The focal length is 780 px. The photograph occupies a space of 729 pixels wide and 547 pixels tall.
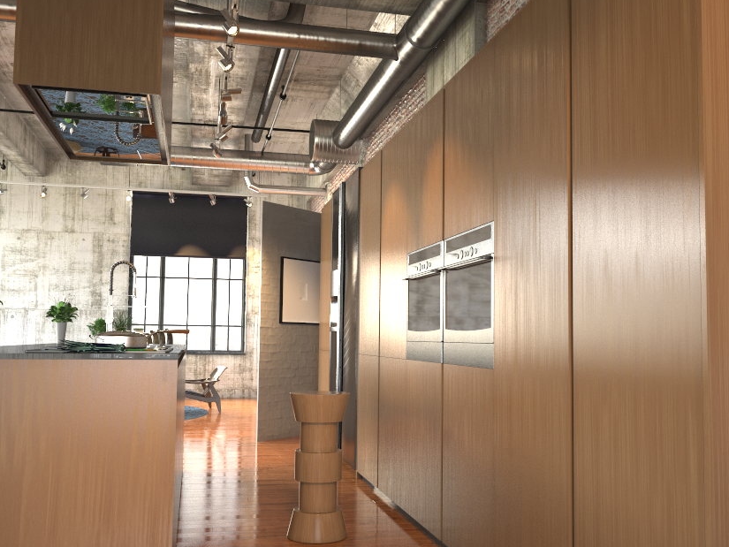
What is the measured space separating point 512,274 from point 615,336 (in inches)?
40.5

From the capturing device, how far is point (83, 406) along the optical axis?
3578 mm

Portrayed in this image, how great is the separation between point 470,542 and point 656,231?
7.91 ft

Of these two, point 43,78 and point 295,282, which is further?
point 295,282

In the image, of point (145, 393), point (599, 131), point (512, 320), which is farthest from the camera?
point (512, 320)

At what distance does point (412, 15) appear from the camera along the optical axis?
757 centimetres

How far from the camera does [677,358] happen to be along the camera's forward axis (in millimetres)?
2559

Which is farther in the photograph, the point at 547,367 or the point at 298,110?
the point at 298,110

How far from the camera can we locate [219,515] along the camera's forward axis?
5.90 m

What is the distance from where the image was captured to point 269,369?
405 inches

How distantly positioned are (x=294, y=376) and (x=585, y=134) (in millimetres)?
7922

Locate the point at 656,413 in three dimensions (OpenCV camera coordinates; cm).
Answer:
(100, 48, 266)

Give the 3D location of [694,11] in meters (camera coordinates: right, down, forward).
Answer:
(1.07, -0.85, 2.53)

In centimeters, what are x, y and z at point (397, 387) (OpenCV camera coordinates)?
(26, 89, 609)

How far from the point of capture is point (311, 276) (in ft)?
36.1

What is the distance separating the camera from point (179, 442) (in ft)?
16.9

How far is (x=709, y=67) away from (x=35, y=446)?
3118 millimetres

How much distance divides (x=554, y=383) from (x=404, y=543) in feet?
7.27

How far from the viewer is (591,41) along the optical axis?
3206mm

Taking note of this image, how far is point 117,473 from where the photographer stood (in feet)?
11.8

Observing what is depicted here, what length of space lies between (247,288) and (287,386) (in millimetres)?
7198

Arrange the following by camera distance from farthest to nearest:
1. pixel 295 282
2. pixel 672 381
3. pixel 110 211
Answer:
pixel 110 211 > pixel 295 282 > pixel 672 381

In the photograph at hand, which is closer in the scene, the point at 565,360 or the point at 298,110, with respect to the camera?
the point at 565,360
